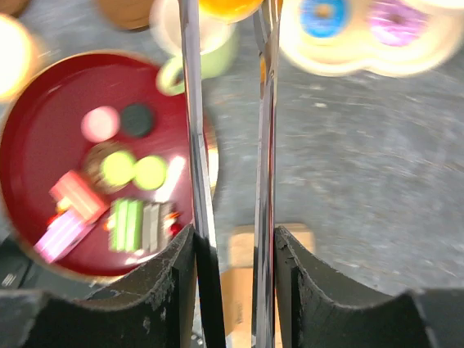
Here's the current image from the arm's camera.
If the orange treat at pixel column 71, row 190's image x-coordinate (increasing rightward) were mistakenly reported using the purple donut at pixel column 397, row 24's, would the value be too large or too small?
too large
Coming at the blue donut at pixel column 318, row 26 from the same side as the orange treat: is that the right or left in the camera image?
left
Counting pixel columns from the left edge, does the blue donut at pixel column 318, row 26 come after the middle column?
yes
